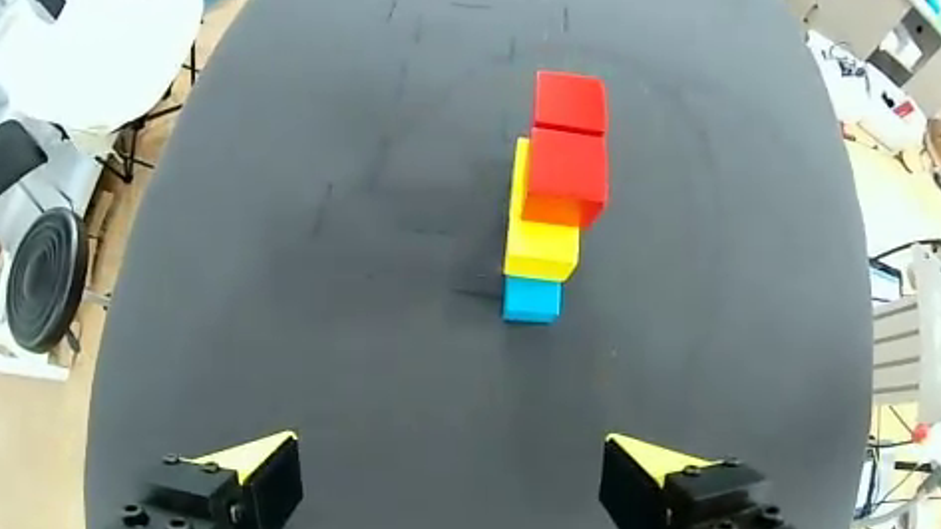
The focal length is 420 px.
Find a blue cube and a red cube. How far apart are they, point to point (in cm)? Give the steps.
Blue cube: at (534, 299), depth ≈ 23.0 cm
Red cube: at (564, 160), depth ≈ 15.7 cm
Offset in the image plane ≈ 5.7 cm
Depth offset = 23.0 - 15.7 = 7.3 cm
Straight-line distance = √(offset in the image plane² + depth offset²) = √(5.7² + 7.3²) = 9.3 cm
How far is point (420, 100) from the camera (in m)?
0.302
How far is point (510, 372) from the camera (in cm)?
25.2
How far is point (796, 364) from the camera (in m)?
0.239
